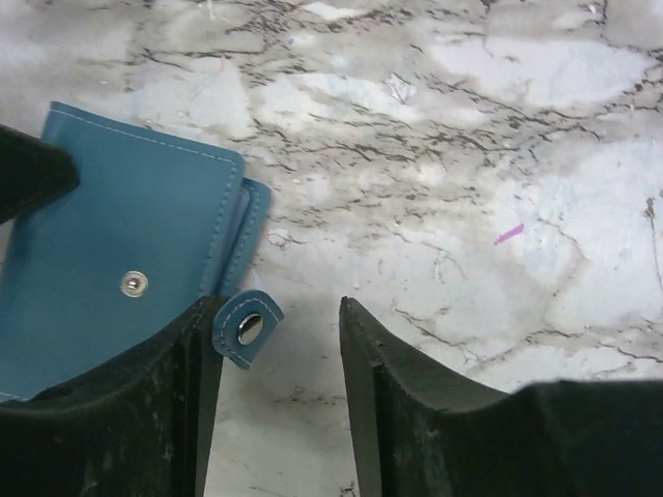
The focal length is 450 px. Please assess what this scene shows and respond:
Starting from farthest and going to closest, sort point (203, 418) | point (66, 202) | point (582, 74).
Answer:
point (582, 74) → point (66, 202) → point (203, 418)

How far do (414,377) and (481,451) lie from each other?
3.7 cm

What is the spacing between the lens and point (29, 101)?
158mm

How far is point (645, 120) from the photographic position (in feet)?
0.550

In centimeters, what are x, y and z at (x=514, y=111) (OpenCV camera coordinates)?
(6.5, -4.9, 16.6)

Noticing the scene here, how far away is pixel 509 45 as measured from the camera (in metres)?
0.165

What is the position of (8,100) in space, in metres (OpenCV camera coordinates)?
(-0.121, -0.055, 0.157)

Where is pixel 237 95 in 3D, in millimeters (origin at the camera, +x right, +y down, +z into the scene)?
(-34, -56, 161)

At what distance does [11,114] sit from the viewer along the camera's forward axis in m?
0.158

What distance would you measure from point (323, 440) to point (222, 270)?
0.074 metres

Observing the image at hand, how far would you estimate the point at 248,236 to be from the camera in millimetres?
157

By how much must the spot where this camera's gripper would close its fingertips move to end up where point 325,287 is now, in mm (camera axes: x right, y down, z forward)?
(15, -6, 17)

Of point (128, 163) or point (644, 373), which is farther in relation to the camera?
point (644, 373)

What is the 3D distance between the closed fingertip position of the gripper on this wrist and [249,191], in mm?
42

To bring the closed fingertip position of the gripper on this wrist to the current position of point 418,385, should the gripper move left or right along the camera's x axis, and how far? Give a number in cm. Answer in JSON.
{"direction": "right", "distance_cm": 3.2}

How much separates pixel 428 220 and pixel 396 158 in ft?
0.082

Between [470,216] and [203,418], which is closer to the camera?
[203,418]

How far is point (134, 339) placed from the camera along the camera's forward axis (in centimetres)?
14.5

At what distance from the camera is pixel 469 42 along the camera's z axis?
0.164 metres

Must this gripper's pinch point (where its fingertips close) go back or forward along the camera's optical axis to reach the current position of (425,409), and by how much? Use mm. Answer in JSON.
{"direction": "back", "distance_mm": 91}

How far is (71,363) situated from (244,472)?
0.075m

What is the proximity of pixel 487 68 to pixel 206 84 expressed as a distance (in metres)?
0.101

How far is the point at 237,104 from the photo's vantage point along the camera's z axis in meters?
0.161

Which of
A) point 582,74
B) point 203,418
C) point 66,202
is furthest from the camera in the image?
point 582,74

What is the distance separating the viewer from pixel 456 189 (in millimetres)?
166

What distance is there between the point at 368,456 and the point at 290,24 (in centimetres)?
14.3

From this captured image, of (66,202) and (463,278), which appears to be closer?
(66,202)
